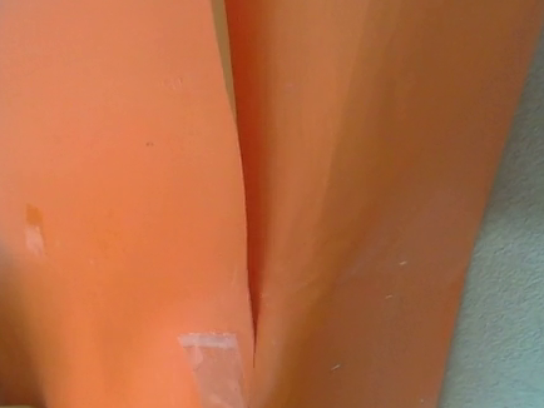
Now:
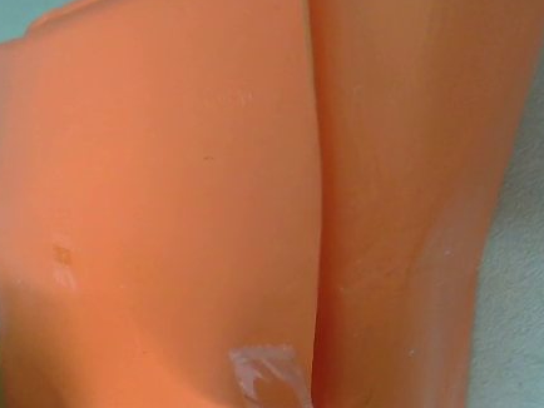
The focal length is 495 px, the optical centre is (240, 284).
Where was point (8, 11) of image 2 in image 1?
out of view
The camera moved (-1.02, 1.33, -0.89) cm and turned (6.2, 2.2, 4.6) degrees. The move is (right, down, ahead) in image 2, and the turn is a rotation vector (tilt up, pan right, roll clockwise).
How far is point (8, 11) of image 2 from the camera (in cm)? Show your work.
Same point in image 1: out of view, so can't triangulate
Depth ≈ 26.8 cm
